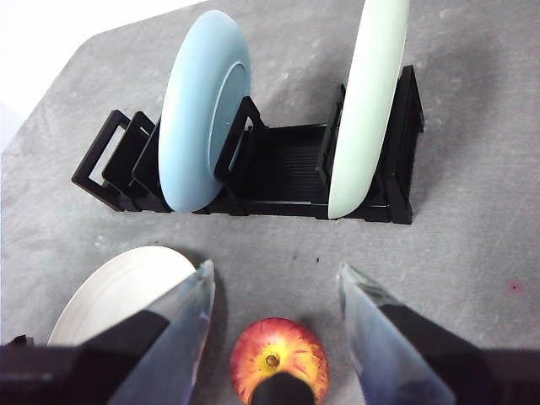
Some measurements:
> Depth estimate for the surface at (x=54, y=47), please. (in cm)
92.1
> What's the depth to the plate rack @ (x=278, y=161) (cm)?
45.2
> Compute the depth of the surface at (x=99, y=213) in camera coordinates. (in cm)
56.2
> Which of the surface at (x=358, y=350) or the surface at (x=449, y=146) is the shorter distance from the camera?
surface at (x=358, y=350)
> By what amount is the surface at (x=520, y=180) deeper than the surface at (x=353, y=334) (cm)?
21.2
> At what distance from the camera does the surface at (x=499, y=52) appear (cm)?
40.0
